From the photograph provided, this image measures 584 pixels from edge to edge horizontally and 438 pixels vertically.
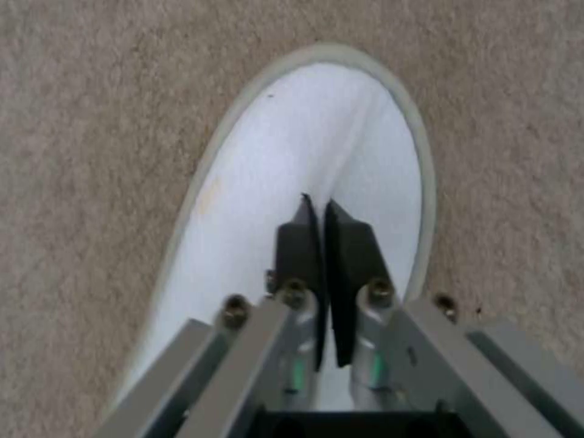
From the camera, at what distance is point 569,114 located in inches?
5.11

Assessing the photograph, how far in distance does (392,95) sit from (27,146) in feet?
0.62

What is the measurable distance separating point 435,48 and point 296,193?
3.27 inches

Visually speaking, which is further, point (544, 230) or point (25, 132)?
point (25, 132)

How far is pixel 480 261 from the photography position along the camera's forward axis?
12.9cm

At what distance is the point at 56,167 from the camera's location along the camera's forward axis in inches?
6.01

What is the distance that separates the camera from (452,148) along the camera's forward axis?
5.27 inches

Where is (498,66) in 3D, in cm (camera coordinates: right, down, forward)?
(9.5, -5.2, 13.4)

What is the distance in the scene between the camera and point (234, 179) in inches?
5.98

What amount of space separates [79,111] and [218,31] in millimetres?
80

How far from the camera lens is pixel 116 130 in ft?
0.49

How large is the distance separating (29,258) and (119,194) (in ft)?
0.18

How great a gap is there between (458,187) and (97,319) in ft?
0.58

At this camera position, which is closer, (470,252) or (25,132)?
(470,252)

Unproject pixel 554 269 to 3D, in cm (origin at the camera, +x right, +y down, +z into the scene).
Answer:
(11.3, 1.7, 12.6)

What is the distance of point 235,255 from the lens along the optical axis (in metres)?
0.15

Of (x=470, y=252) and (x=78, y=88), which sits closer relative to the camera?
(x=470, y=252)

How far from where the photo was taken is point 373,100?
0.14m

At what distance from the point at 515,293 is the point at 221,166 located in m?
0.14

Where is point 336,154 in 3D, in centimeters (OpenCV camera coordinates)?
(2.2, -2.3, 14.6)

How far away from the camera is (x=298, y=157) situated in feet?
0.49
